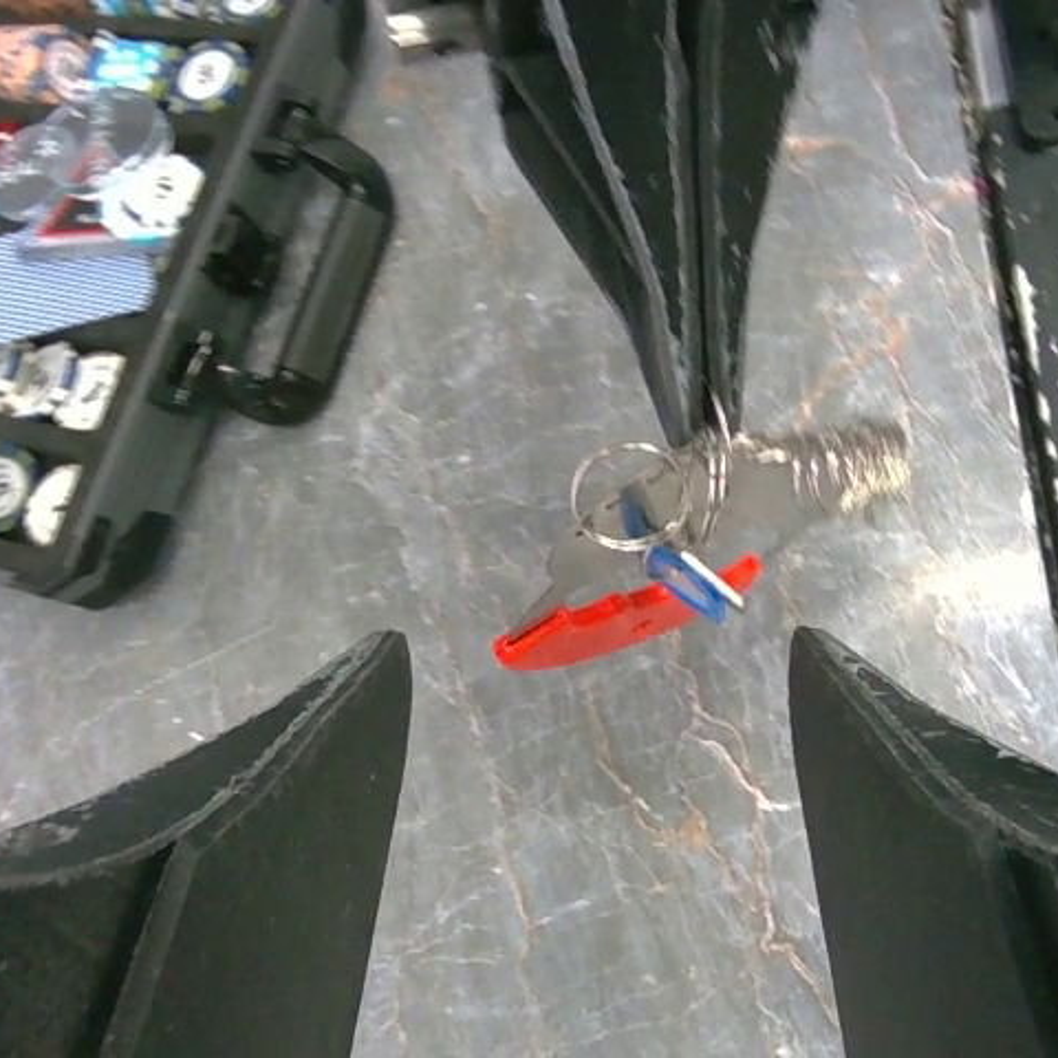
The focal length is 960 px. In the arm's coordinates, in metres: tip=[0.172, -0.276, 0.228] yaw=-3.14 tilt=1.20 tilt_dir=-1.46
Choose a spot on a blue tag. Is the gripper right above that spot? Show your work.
Blue tag: at (695, 578)
Spot straight below the gripper: (759, 753)
Offset right in the picture ≈ 0.009 m (as if seen from straight overhead; perspective puts the point's pixel left of the landing spot)
Offset up in the picture ≈ 0.021 m
Picture right, in the arm's axes = (cos(yaw), sin(yaw)) = (cos(-3.14), sin(-3.14)) = (-1.000, -0.002)
Picture up, in the arm's axes = (-sin(yaw), cos(yaw)) = (0.002, -1.000)
Move = offset right · picture right + offset up · picture up = 0.009 · (-1.000, -0.002) + 0.021 · (0.002, -1.000) = (-0.009, -0.021) m
Goal = tip + move = (0.172, -0.276) + (-0.009, -0.021) = (0.163, -0.297) m
Distance to move = √((-0.009)² + (-0.021)²) = 0.023 m
Lined up (within 0.02 m)? 0.023 ≥ 0.02, so no
